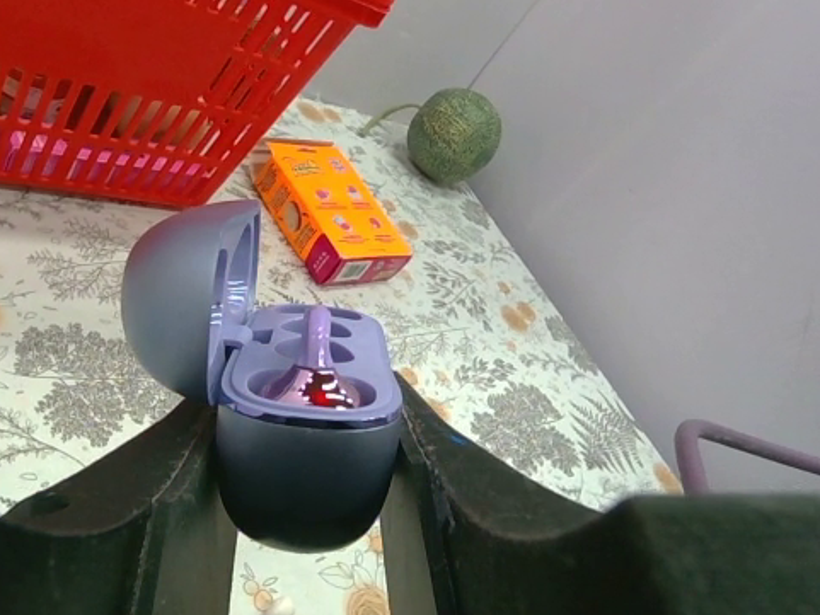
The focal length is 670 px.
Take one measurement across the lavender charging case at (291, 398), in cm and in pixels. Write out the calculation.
True size ≈ 5.3 cm
Opposite edges: (182, 213), (367, 527)
Size in the image = √((367 − 182)² + (527 − 213)²) = 364 px
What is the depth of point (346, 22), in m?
0.448
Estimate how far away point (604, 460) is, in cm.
68.3
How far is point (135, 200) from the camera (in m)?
0.551
